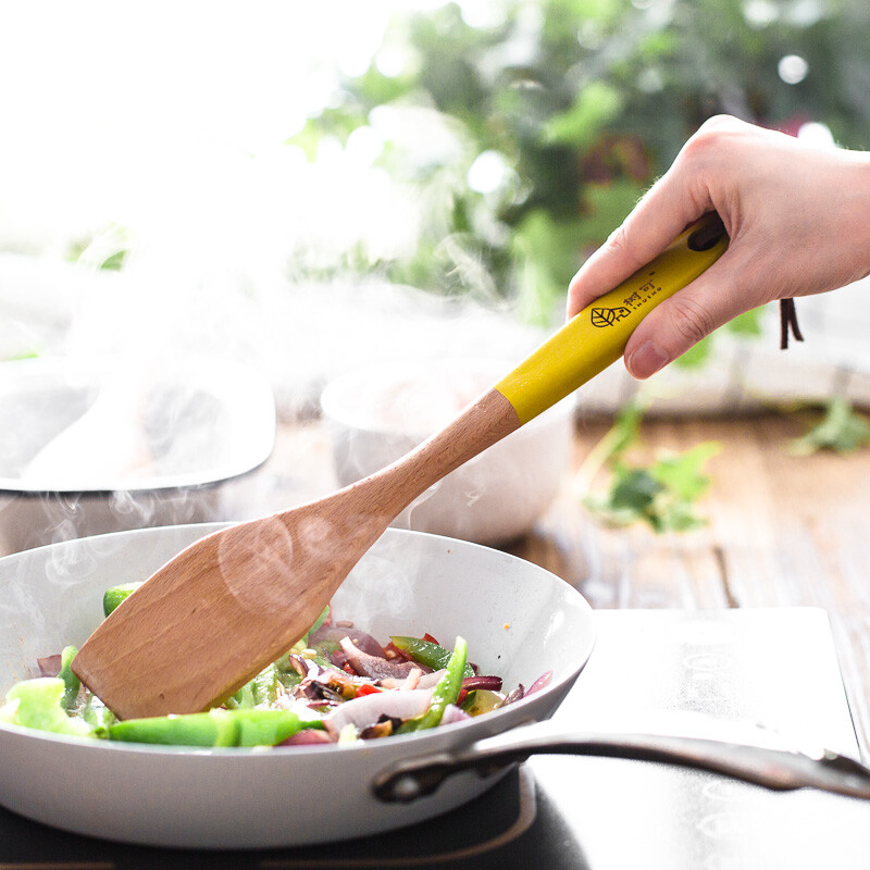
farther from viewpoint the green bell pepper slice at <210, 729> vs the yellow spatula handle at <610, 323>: The yellow spatula handle.
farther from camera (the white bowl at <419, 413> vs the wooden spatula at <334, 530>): The white bowl.
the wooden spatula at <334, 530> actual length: 30 cm.
